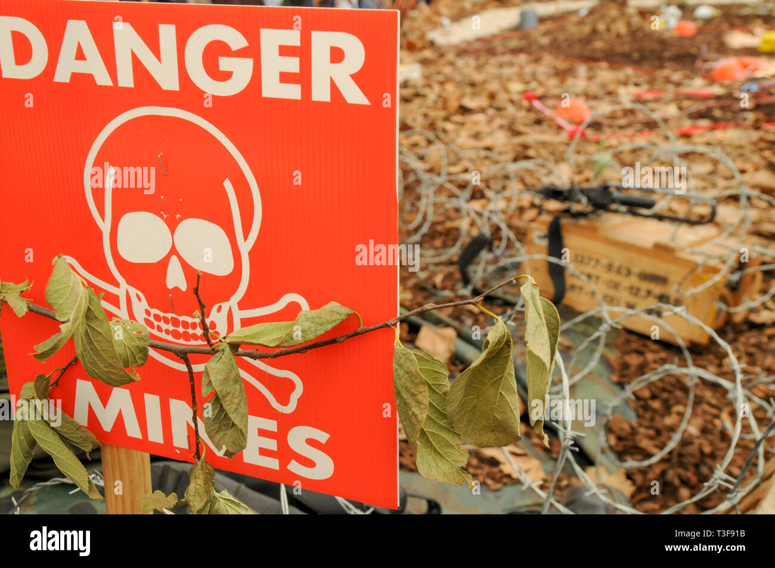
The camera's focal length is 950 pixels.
the surface at x=335, y=282 depth (centimeters) ... 66
camera range to the dried leaf located at x=539, y=351 (centimeters) ... 59
the sign support stake located at x=124, y=480 camera distance (centimeters) ... 78
